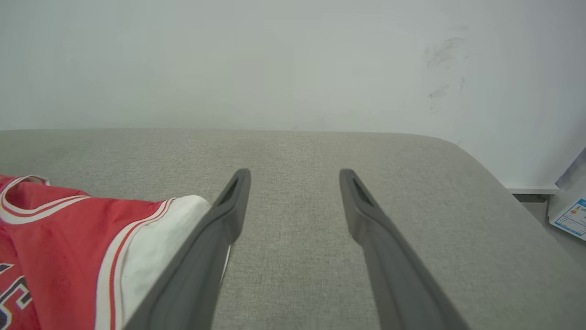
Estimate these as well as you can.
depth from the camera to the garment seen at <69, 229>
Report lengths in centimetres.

Maybe 19.7 centimetres.

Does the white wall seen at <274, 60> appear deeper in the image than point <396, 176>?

Yes.

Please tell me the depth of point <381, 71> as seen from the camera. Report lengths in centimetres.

Around 52.6 centimetres.

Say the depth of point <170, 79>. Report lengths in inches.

Maybe 21.7 inches.

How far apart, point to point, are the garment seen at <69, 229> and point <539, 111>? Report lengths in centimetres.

My estimate is 97.9 centimetres.

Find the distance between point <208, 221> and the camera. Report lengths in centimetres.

It's 7.8 centimetres away.

